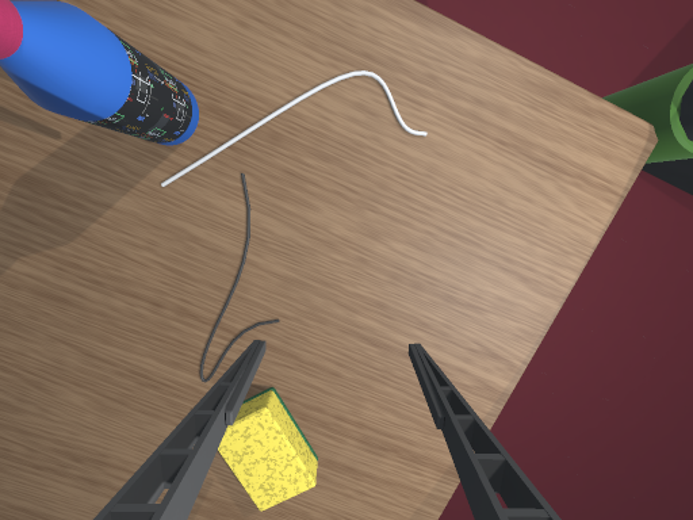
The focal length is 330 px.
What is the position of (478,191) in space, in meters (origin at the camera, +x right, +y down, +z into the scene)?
(0.134, -0.069, 0.337)

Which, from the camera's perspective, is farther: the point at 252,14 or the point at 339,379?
the point at 339,379

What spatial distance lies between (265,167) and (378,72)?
140 millimetres

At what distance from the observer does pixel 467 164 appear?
0.332 meters

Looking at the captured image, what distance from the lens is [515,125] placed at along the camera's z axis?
0.326m

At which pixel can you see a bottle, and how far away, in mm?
[91,73], 190 mm

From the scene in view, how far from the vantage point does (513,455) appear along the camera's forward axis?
1486mm

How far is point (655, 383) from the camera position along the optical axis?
56.45 inches

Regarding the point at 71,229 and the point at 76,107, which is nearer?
the point at 76,107

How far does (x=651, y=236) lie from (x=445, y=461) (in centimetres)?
146.1

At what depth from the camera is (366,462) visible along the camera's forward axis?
1.291ft

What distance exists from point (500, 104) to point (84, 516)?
2.158ft

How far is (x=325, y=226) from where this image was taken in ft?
1.118

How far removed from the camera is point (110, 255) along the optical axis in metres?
0.342

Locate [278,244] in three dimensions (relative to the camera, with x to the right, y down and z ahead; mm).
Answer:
(-71, -16, 343)

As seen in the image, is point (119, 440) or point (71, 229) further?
point (119, 440)

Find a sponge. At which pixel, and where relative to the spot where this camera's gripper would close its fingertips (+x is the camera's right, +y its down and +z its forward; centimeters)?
(268, 451), offset (-7.7, 16.4, 21.3)

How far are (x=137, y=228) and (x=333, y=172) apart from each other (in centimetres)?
20.7

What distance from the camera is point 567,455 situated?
1492 millimetres
